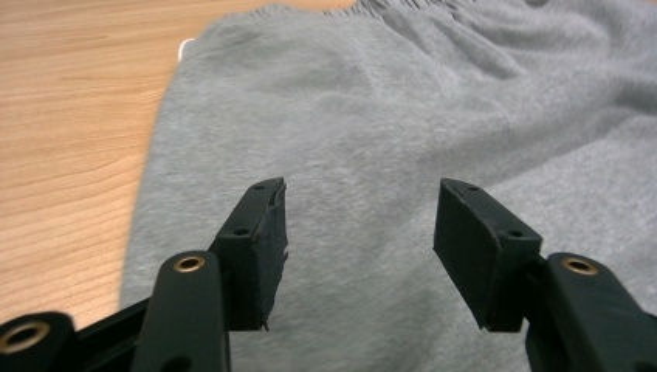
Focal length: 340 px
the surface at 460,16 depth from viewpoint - 268 mm.
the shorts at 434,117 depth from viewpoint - 192 mm.
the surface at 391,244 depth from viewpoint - 140 mm.
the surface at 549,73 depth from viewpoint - 228 mm.
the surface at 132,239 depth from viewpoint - 142 mm.
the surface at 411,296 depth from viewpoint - 125 mm.
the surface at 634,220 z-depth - 156 mm.
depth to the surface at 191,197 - 158 mm.
